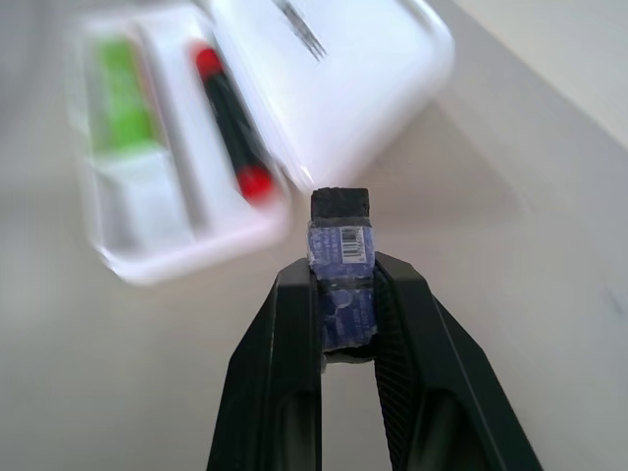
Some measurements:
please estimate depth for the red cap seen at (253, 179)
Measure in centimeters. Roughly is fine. Approximately 19 cm
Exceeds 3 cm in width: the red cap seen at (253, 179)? No
